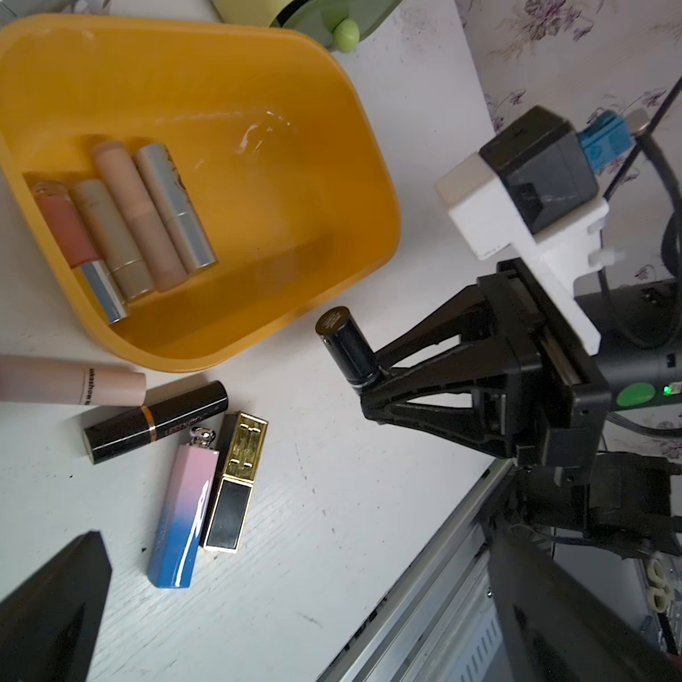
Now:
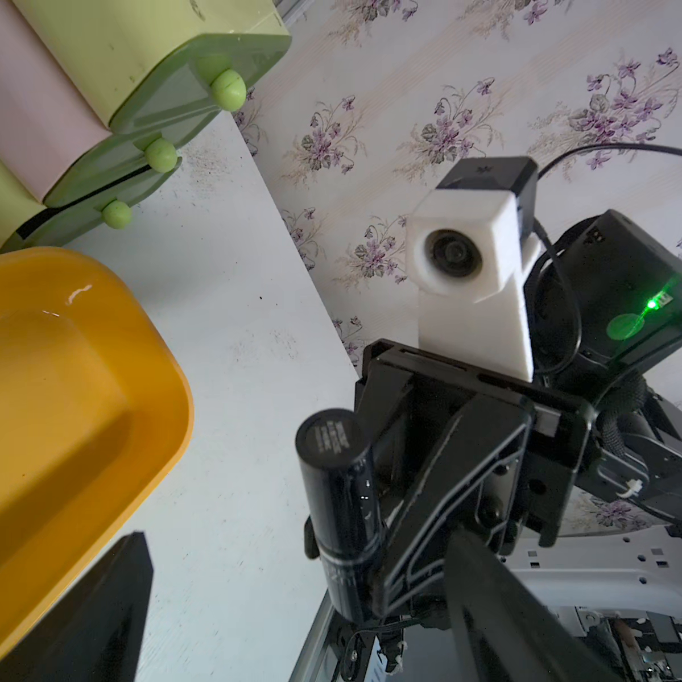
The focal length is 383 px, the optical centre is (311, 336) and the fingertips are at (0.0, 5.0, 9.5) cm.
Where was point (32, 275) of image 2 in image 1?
[287, 63]
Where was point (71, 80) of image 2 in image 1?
out of view
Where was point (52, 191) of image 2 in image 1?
out of view
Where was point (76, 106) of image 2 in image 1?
out of view
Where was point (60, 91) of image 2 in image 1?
out of view
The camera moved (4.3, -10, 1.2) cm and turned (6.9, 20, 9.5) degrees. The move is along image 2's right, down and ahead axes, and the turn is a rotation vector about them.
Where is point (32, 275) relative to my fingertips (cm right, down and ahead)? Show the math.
Match in image 1: (287, 63)
Lens distortion: small, but non-square pixels can throw off triangulation
Depth by eye ≈ 26.0 cm
Right of the camera ≈ -19.0 cm
Down from the camera ≈ -3.9 cm
Offset = (right, down, depth) - fingertips = (-19.0, -3.9, 26.0) - (0.0, 5.0, 9.5) = (-19.0, -8.9, 16.5) cm
Would closing now pinch that exact spot? no
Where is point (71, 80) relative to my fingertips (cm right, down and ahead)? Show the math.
Match in image 1: out of view, so can't triangulate
Depth by eye ≈ 20.3 cm
Right of the camera ≈ -12.7 cm
Down from the camera ≈ -12.7 cm
Offset = (right, down, depth) - fingertips = (-12.7, -12.7, 20.3) - (0.0, 5.0, 9.5) = (-12.7, -17.7, 10.8) cm
Would closing now pinch that exact spot? no
